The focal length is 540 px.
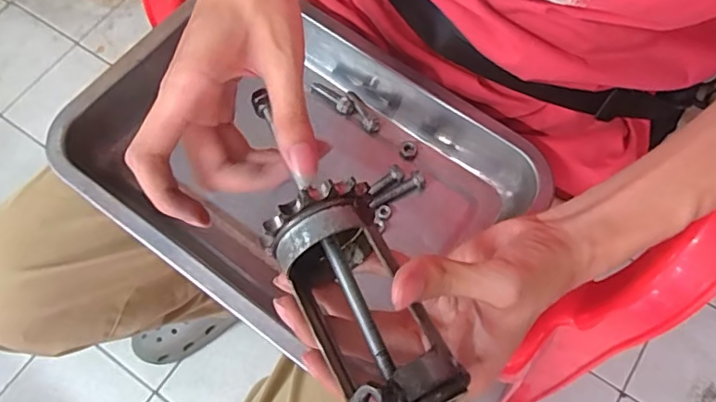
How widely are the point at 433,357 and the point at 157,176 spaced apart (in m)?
0.15

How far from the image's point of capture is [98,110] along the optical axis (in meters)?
0.40

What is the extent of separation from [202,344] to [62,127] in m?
0.59

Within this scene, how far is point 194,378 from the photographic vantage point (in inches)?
35.72

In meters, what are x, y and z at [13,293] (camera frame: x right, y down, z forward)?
(-0.237, 0.063, 0.393)

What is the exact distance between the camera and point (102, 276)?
416mm

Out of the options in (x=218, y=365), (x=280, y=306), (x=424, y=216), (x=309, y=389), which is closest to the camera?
(x=280, y=306)

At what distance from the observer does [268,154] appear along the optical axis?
0.30 metres

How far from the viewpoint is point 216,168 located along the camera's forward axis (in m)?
0.29

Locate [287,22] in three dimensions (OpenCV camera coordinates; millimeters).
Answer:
(-34, -89, 270)

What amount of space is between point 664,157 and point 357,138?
0.23 metres

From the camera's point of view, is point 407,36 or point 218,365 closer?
point 407,36

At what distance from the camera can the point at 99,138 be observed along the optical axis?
1.344ft

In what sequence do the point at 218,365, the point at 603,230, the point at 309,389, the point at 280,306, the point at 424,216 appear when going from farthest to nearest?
the point at 218,365 → the point at 424,216 → the point at 309,389 → the point at 603,230 → the point at 280,306

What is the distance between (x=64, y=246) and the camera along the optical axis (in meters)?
0.40

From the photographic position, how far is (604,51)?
37.2 cm

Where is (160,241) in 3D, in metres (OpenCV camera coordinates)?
(-0.123, 0.025, 0.350)

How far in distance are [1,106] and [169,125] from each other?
3.675 feet

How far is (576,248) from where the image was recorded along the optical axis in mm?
263

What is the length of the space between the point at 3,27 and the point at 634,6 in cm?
137.8

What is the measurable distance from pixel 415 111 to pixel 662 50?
191mm

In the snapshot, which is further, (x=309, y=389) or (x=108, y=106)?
(x=108, y=106)

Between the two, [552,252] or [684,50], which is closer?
[552,252]
